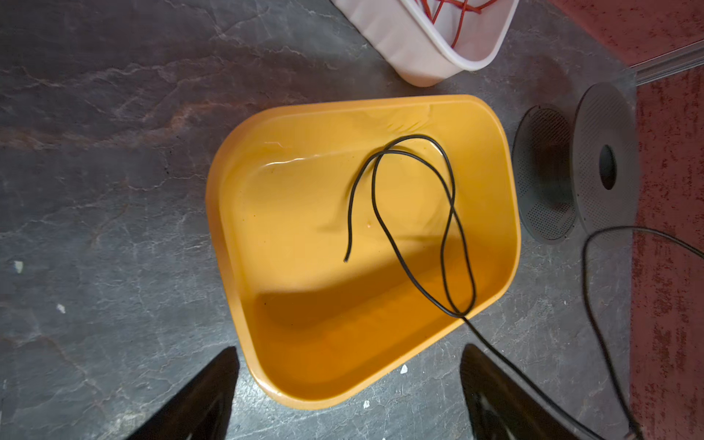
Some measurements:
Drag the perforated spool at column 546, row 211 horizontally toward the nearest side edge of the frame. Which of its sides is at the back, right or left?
Left
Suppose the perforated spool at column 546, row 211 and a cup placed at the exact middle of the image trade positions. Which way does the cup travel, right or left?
Right
